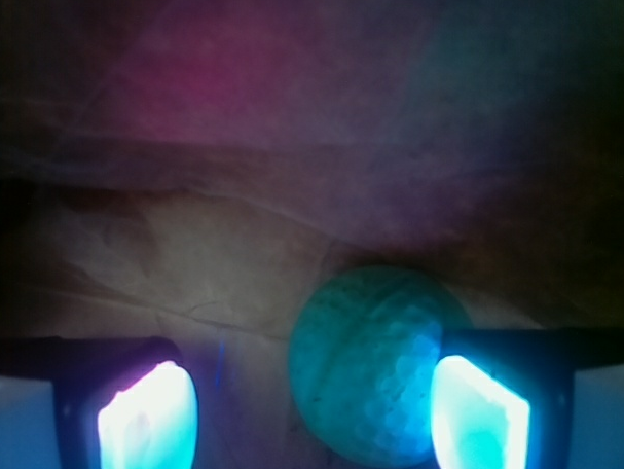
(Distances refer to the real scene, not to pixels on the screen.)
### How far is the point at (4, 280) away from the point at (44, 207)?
20 mm

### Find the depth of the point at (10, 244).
70 mm

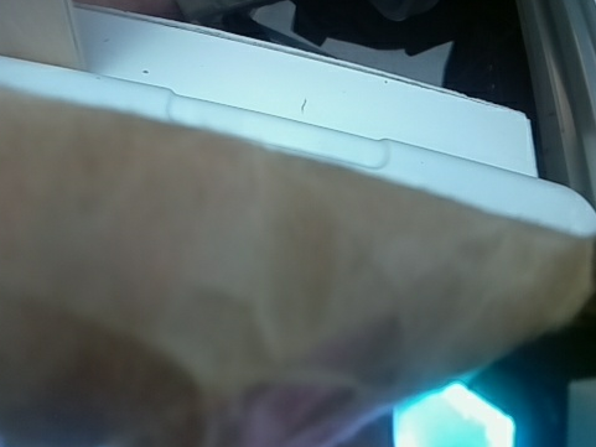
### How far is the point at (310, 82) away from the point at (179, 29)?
58 mm

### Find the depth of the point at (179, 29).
162 mm

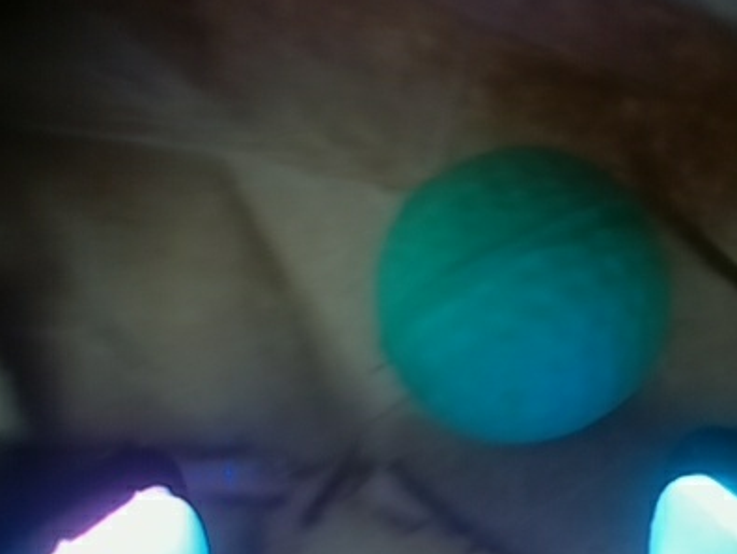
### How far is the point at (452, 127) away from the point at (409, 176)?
11 mm

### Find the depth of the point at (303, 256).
104 mm

